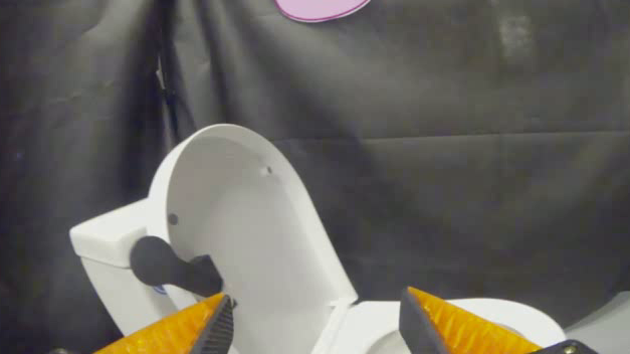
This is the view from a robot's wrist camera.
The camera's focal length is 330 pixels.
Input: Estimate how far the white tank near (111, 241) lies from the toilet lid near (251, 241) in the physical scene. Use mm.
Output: ~218mm
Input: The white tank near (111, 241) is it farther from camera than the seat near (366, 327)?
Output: no
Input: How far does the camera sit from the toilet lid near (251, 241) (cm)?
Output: ~44.9cm
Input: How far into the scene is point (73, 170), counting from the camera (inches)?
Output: ~21.0in
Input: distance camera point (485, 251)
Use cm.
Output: ~69.9cm
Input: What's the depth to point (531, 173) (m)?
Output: ~0.617m
